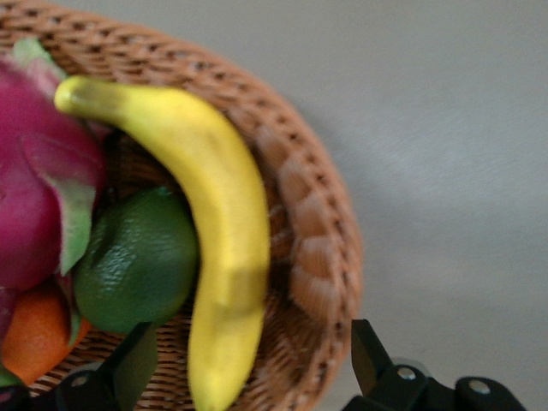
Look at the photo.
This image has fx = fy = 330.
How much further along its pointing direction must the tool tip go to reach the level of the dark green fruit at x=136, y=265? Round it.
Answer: 1 cm
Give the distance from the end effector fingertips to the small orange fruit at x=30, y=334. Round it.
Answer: 12 cm
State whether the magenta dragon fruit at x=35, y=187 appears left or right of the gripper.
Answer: left
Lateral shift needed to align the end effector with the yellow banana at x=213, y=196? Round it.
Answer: 2 cm to the left
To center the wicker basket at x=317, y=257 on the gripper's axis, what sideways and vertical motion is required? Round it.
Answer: 3 cm to the right; 3 cm up
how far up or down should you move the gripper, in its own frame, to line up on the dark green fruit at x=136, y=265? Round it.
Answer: 3 cm up
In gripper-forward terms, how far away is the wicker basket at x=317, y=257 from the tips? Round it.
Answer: 2 cm
